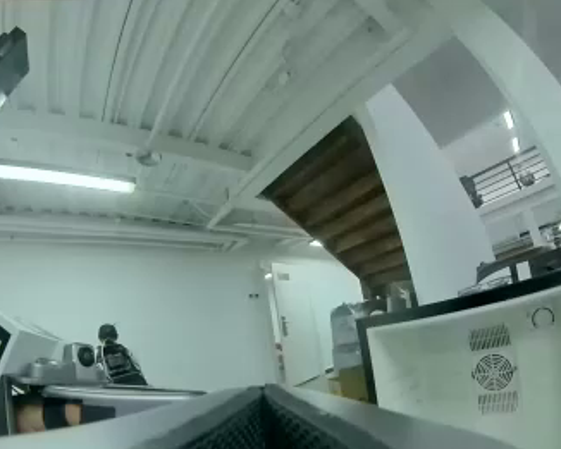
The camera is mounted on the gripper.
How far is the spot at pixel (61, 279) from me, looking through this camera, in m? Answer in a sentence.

Relative to the camera, the spot at pixel (61, 279) sits at a depth of 2.449 m.

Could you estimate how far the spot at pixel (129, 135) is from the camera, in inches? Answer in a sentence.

The spot at pixel (129, 135) lies at roughly 77.5 in from the camera.

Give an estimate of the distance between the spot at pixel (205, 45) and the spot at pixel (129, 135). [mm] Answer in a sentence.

The distance of the spot at pixel (205, 45) from the spot at pixel (129, 135) is about 962 mm.

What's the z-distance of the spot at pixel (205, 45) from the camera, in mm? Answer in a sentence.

The range from the camera to the spot at pixel (205, 45) is 1562 mm.

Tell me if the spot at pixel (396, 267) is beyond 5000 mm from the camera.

no

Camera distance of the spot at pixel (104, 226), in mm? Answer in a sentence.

The z-distance from the camera to the spot at pixel (104, 226) is 2701 mm.

